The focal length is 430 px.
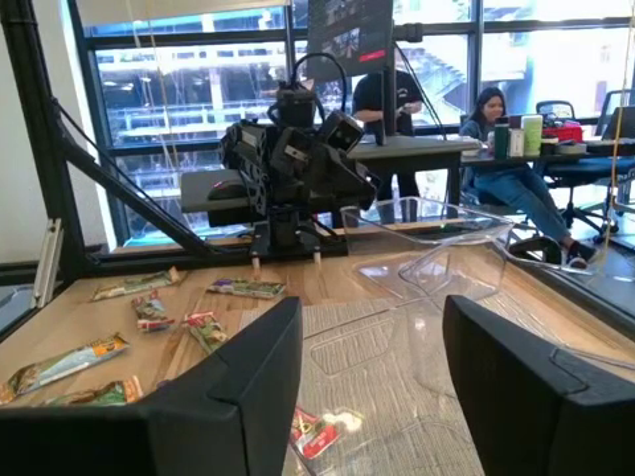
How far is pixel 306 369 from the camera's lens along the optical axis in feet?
1.45

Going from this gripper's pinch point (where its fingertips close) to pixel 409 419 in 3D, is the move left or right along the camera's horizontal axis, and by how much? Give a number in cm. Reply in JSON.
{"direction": "right", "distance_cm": 6.3}

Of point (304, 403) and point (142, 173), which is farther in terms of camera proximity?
point (142, 173)

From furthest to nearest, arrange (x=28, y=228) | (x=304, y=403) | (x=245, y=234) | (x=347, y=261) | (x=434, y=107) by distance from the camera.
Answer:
(x=434, y=107), (x=28, y=228), (x=245, y=234), (x=347, y=261), (x=304, y=403)

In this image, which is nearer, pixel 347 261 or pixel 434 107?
pixel 347 261

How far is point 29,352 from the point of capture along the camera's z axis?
1.674ft

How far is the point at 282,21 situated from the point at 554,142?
7.019 ft

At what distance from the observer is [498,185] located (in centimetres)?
276.8

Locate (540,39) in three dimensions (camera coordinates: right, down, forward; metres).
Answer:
(1.809, -1.615, 3.404)

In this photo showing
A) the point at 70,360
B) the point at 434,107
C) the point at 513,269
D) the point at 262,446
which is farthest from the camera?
the point at 434,107

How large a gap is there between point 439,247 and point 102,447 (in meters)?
0.49

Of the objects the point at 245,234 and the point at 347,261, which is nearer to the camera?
the point at 347,261

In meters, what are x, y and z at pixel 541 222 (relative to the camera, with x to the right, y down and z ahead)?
(1.435, -0.097, 2.690)

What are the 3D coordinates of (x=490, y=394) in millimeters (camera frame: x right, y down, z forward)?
(32, 29, 77)

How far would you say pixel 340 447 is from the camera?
0.33 metres

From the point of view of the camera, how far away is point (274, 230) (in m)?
0.76

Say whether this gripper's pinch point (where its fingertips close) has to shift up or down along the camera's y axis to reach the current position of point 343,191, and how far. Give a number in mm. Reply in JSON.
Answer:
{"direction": "up", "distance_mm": 83}

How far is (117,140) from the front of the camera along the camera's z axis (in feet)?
11.14

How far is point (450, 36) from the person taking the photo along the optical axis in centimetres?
339.7

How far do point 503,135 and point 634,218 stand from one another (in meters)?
1.82

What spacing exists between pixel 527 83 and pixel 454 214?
323.3 cm

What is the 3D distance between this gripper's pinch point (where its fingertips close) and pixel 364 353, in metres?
0.37

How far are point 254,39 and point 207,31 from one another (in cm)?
35.4

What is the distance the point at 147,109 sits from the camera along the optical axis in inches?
131.92

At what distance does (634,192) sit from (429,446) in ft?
12.82

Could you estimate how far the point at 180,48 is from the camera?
3.26m

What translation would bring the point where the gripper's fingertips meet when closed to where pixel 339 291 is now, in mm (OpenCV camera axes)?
(18, 59, 515)
